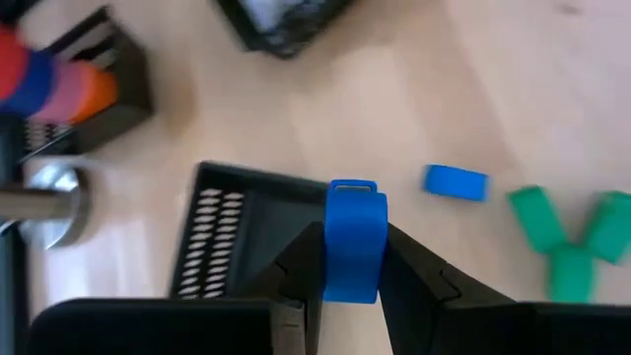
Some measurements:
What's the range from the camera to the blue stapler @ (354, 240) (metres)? 0.087m.
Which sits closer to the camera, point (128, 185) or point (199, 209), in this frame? It looks like point (199, 209) is nearer.
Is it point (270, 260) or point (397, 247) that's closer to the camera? point (397, 247)
